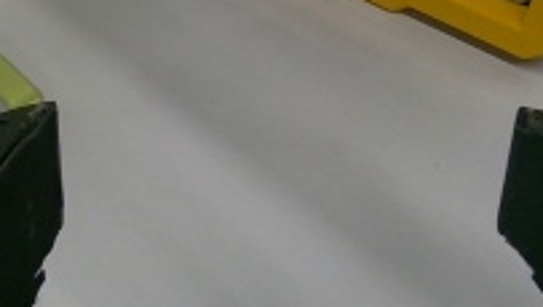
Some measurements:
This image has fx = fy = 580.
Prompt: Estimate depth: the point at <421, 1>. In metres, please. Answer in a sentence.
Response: From the viewpoint of this photo, the point at <421, 1> is 0.281 metres away.

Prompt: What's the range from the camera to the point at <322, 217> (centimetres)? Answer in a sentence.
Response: Seen from the camera, the point at <322, 217> lies at a depth of 22.8 centimetres.

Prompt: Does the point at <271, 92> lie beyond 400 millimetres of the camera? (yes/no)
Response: no

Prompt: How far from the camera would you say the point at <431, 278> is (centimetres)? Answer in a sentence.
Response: From the viewpoint of this photo, the point at <431, 278> is 21.3 centimetres away.

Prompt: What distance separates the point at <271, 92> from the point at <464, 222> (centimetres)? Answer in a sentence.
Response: The distance of the point at <271, 92> from the point at <464, 222> is about 9.9 centimetres.

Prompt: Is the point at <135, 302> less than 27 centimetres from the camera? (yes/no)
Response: yes

